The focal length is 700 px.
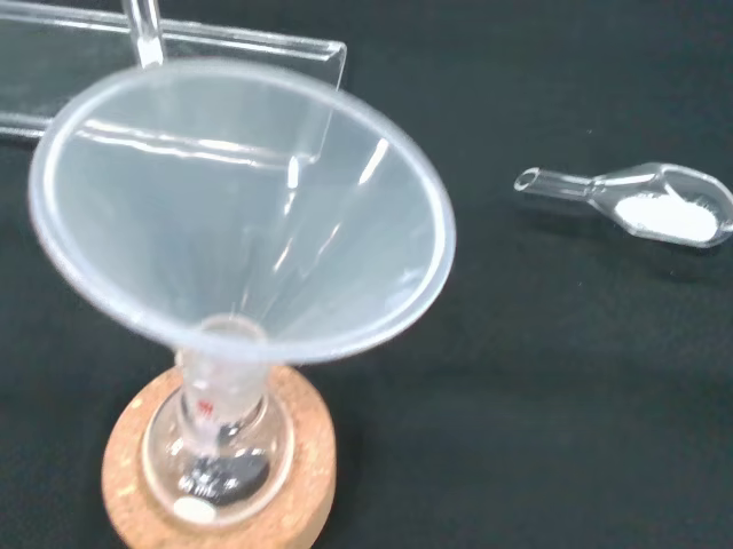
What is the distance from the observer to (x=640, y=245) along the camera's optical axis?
34.2 cm

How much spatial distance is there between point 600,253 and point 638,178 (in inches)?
1.63

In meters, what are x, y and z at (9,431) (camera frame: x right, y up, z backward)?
(-0.139, -0.061, -0.273)

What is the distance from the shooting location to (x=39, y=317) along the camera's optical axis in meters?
0.303

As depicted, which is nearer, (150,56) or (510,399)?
(510,399)

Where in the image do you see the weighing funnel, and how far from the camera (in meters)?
(641, 205), 0.342 meters

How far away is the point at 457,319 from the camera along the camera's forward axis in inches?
12.28

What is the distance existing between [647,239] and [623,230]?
0.012 m

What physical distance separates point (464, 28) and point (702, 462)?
289 mm

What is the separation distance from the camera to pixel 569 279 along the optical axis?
0.327 m

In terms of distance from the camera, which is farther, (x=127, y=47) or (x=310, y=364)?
(x=127, y=47)

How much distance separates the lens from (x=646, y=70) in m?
0.422

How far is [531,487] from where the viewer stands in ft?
0.883

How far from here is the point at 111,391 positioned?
28.4 centimetres

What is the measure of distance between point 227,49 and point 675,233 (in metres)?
0.268

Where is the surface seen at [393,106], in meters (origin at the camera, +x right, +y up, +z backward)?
(0.013, 0.095, -0.393)

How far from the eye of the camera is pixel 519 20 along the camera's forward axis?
0.447 metres

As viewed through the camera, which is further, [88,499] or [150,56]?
[150,56]
